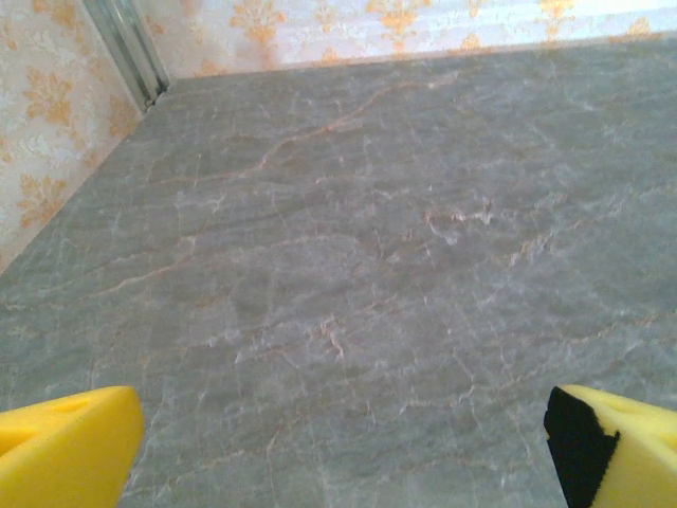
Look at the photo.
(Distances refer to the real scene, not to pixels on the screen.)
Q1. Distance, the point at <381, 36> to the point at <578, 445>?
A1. It comes to 420 mm.

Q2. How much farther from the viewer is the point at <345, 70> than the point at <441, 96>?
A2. My estimate is 62 mm.

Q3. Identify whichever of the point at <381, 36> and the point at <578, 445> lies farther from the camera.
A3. The point at <381, 36> sits farther back.

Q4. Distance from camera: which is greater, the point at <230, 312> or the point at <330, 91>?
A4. The point at <330, 91> is further away.

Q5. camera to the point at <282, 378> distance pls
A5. Approximately 184 mm.

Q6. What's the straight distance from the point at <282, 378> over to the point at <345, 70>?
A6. Somewhere around 312 mm.

